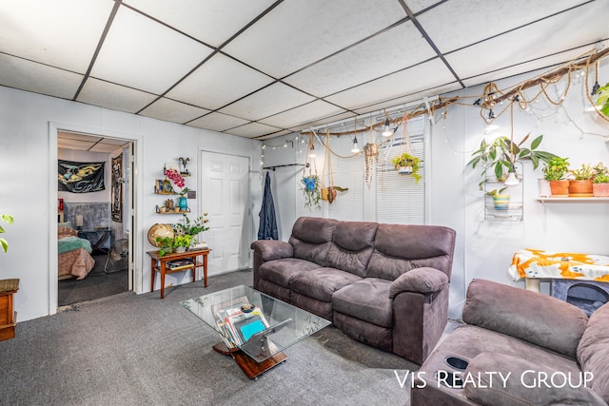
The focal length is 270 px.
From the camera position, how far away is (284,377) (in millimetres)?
1980

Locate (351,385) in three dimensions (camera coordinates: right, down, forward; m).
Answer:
(0.33, 1.29, 1.89)

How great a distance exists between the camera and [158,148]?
389cm

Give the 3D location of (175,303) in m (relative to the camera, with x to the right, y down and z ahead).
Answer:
(-1.61, 1.26, 3.34)

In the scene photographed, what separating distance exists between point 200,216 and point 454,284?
12.0ft

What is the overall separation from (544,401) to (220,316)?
6.54 feet

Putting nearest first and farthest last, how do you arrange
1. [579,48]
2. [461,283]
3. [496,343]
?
1. [496,343]
2. [579,48]
3. [461,283]

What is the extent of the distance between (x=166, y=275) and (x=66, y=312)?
3.80 ft

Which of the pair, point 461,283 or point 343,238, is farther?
point 343,238

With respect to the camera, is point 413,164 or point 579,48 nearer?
point 579,48

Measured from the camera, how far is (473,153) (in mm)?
2721

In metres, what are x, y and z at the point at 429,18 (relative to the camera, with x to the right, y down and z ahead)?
(0.79, -1.16, 1.69)

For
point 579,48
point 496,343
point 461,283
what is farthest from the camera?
point 461,283

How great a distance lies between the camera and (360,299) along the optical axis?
93.7 inches

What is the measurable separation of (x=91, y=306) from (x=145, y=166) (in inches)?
73.3

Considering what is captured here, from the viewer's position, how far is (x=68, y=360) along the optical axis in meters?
2.16

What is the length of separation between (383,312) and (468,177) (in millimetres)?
1676

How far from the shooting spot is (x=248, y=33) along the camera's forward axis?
1.84 metres

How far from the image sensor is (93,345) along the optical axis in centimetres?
238

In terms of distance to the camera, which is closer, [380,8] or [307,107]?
[380,8]

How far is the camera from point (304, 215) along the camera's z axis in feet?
14.5

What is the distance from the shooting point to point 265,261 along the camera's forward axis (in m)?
3.51

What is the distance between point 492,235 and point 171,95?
3.64 m
